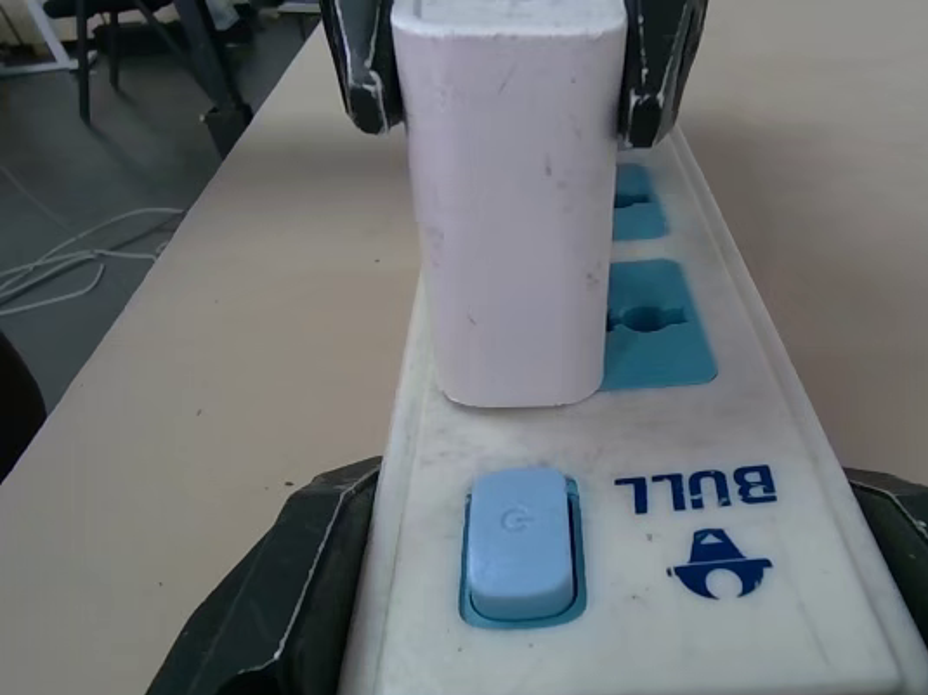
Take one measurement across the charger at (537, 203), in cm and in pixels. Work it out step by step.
Real span ≈ 2.3 cm
Opposite edges: (415, 203), (613, 203)
Span in the image = 613 - 415 = 198 px
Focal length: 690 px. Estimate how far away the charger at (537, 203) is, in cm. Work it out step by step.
Distance = focal length · real span / span in the image = 690 · 2.3 / 198 = 8.0 cm
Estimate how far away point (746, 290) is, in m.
0.11
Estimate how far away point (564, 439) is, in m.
0.09
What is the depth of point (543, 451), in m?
0.09
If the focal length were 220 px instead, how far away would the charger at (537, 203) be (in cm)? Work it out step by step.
Distance = focal length · real span / span in the image = 220 · 2.3 / 198 = 2.6 cm
